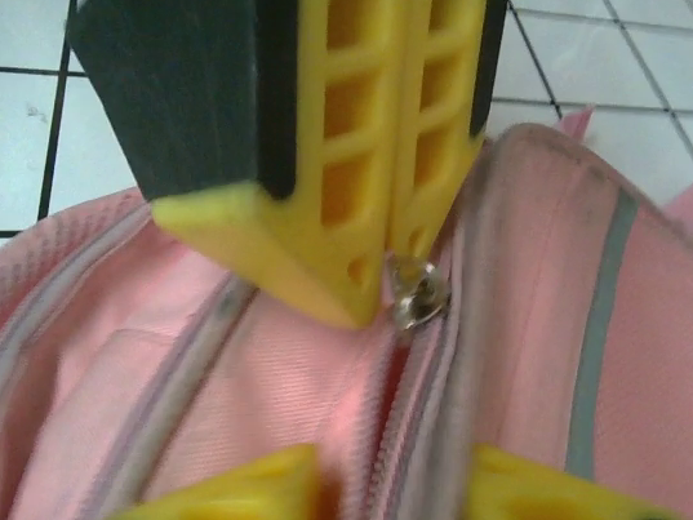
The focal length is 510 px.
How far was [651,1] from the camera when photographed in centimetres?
44.8

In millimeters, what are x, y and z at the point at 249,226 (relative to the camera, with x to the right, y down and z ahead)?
(-13, -4, 68)

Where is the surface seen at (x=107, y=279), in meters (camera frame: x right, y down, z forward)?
(-0.066, 0.005, 0.143)

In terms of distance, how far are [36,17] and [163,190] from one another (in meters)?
0.283

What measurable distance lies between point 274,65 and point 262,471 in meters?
0.059

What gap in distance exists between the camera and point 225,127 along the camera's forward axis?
63mm

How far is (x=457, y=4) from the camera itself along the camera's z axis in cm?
8.0

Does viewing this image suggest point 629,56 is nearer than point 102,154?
No

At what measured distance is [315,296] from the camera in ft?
0.275

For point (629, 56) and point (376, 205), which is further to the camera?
point (629, 56)

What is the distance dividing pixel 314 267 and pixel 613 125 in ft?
1.136

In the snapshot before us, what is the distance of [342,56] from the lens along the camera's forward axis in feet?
0.216

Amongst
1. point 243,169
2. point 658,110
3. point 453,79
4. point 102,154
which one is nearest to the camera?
point 243,169

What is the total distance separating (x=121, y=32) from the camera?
2.84 inches

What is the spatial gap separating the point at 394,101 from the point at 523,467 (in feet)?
0.191

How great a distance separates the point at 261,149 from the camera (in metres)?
0.061

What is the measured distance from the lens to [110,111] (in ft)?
0.276

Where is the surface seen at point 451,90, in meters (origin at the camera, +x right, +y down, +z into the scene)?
(0.018, -0.028, 0.086)

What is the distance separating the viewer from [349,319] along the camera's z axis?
8.8 cm

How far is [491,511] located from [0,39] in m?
0.330

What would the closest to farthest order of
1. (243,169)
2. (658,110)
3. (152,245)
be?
(243,169) < (152,245) < (658,110)

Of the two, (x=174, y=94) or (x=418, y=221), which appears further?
(x=418, y=221)
